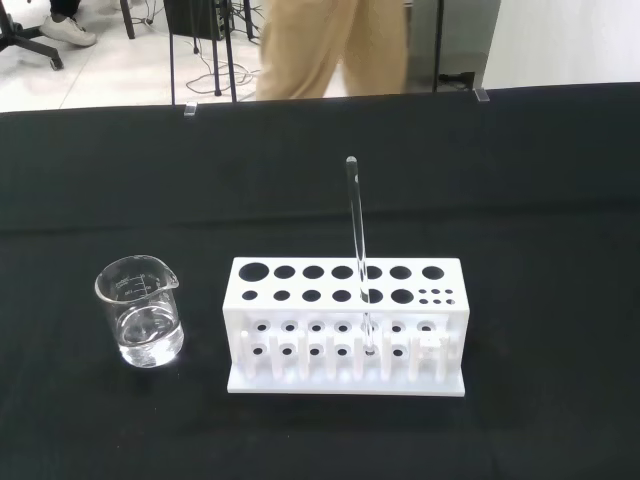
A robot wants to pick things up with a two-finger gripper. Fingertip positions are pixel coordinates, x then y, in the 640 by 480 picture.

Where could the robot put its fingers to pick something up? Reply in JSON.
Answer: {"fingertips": [[342, 202], [343, 182]]}

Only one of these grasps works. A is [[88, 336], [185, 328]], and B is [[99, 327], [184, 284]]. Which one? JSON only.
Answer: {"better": "B", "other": "slips"}

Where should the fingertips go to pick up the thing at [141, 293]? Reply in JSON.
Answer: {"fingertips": [[93, 314], [185, 284]]}

